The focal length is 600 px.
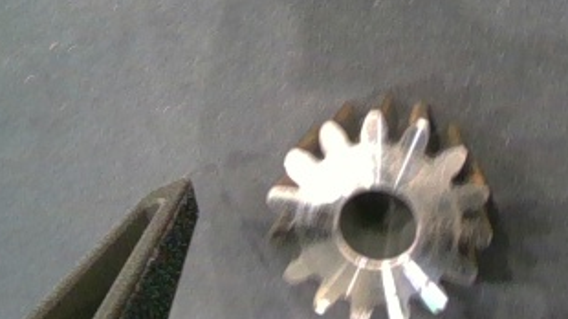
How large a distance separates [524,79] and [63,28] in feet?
0.326

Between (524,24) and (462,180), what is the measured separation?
0.119 ft

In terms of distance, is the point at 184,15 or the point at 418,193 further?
the point at 184,15

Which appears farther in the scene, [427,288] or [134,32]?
[134,32]

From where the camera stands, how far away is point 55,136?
14.6 centimetres

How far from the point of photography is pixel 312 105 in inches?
5.17

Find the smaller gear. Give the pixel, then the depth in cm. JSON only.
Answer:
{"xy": [382, 224], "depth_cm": 11.6}

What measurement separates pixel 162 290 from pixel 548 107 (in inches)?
3.36

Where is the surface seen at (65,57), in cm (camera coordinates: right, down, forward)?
(-4.7, -2.2, 14.1)

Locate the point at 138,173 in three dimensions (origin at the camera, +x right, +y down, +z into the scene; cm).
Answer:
(-3.3, 0.4, 14.4)

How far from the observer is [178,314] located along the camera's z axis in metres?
0.151

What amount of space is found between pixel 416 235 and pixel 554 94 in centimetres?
4.4

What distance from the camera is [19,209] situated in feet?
0.502

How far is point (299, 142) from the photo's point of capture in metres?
0.134

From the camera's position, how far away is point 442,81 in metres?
0.124

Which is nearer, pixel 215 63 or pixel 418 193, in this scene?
pixel 418 193

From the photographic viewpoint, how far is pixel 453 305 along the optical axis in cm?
13.6

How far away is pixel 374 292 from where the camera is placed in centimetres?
11.2
